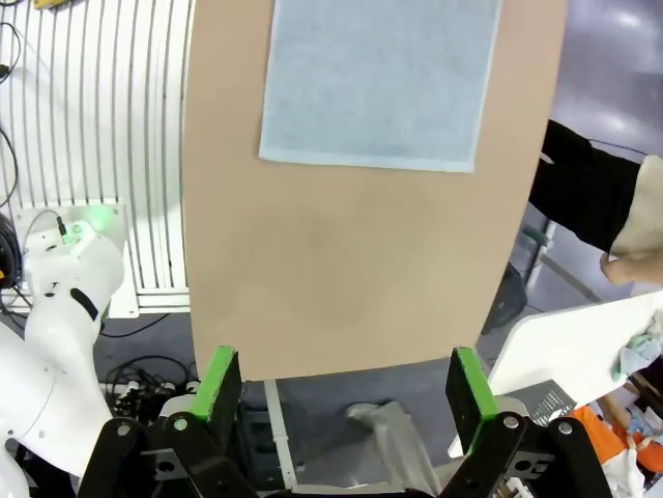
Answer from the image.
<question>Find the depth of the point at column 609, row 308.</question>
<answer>About 96.3 centimeters</answer>
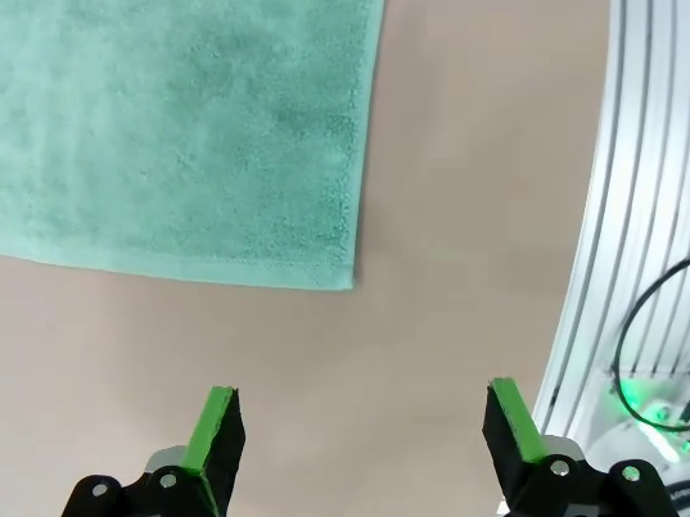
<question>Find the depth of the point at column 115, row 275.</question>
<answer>About 30.0 centimeters</answer>
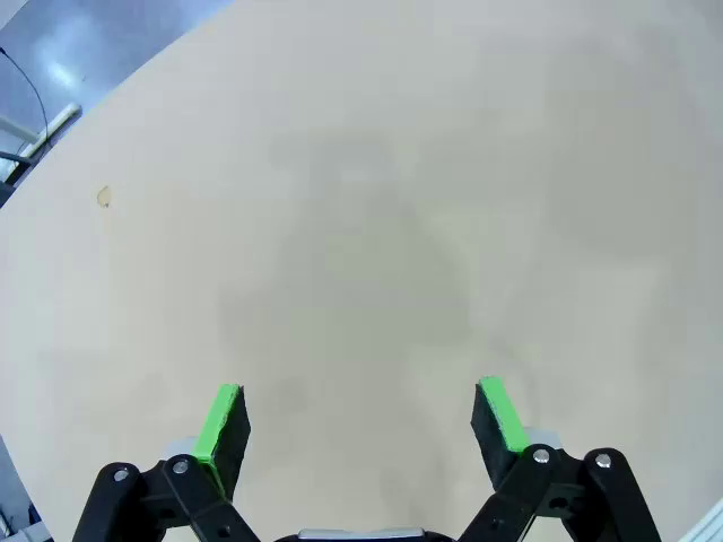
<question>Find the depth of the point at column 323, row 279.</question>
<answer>About 26.0 centimeters</answer>
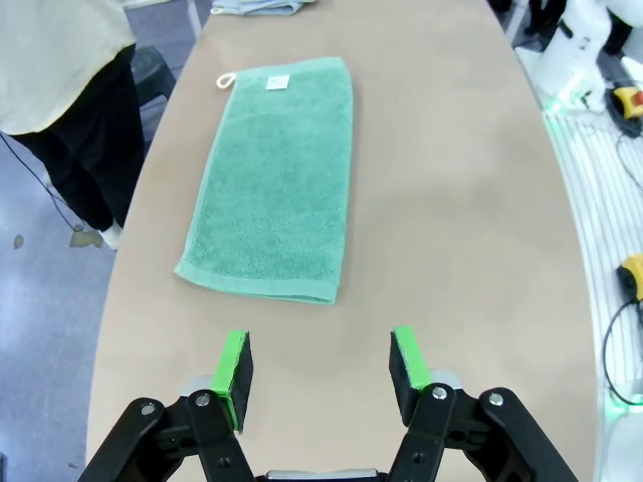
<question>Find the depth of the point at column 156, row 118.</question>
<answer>About 152.3 centimeters</answer>
